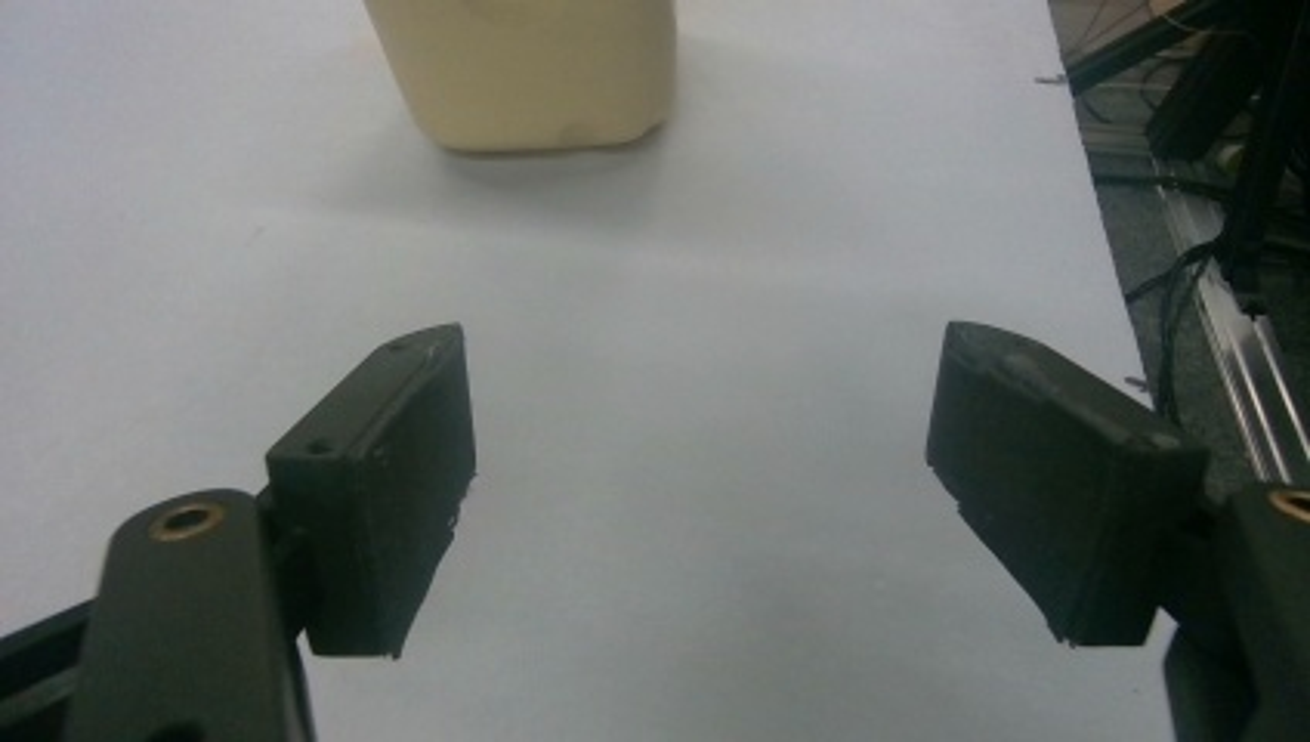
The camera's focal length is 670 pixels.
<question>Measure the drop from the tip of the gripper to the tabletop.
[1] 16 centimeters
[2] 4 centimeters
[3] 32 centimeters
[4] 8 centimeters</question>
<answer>[2] 4 centimeters</answer>
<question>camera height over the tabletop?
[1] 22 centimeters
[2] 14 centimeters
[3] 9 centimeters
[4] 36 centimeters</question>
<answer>[2] 14 centimeters</answer>
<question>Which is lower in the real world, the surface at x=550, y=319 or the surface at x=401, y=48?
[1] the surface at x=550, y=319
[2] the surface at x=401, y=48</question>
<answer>[1] the surface at x=550, y=319</answer>
